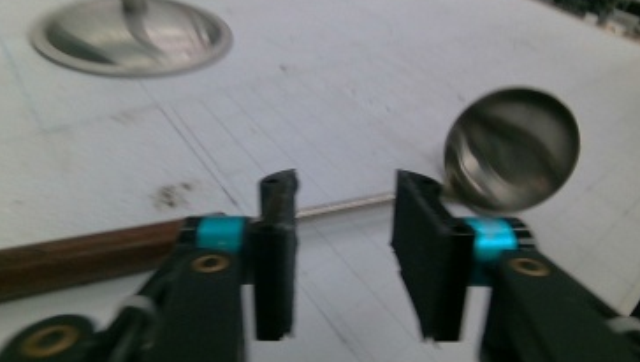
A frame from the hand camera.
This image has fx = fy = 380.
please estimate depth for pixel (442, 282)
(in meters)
0.079 meters
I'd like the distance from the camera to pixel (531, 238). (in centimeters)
8.0 centimeters
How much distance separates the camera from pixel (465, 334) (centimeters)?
16.2 centimeters
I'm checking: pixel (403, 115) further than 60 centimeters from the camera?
nope
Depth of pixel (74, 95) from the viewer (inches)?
9.2 inches
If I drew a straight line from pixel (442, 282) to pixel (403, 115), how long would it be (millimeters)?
217 millimeters
